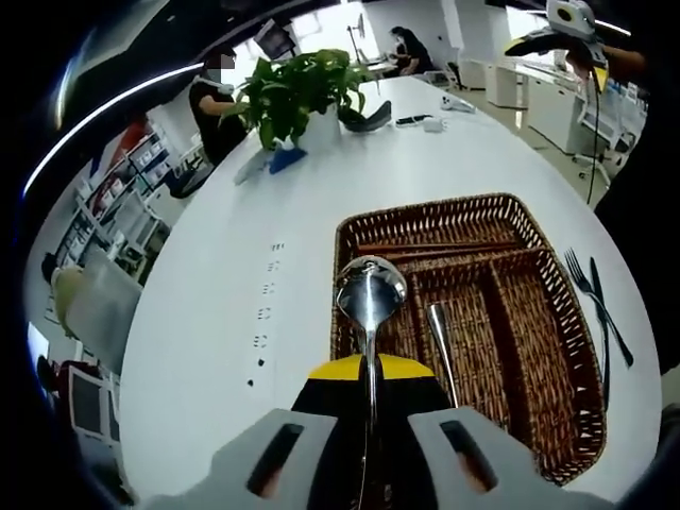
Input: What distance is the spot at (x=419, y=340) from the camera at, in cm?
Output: In camera coordinates, the spot at (x=419, y=340) has a depth of 21 centimeters.
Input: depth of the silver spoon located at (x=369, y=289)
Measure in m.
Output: The distance between the lens and the silver spoon located at (x=369, y=289) is 0.13 meters.
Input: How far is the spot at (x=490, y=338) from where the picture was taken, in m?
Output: The distance between the lens and the spot at (x=490, y=338) is 0.20 meters.
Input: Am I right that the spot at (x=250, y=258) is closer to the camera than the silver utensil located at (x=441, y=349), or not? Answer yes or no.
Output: No.
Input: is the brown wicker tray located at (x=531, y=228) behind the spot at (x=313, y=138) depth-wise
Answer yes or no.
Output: No.
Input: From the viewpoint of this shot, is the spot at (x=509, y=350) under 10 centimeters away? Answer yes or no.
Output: No.
